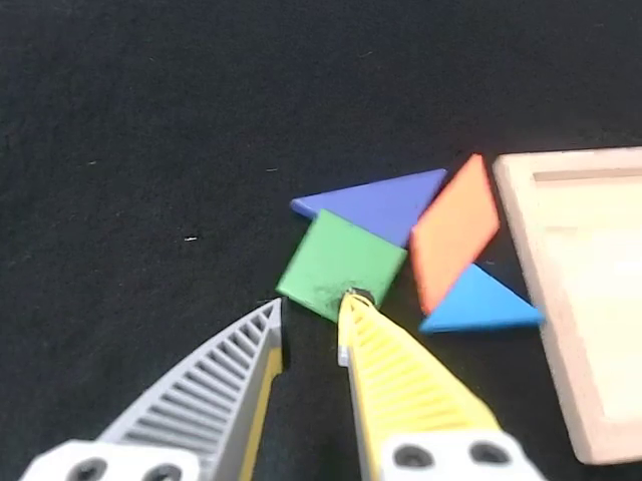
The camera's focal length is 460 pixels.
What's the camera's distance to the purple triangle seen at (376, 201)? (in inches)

Depth: 7.1in.

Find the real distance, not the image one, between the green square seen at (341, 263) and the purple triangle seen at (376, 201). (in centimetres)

Estimated: 3.2cm.

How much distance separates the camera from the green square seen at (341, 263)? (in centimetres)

Around 16.3cm.

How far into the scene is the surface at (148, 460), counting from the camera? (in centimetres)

The surface at (148, 460) sits about 7.4cm away.

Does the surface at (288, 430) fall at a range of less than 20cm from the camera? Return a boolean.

True

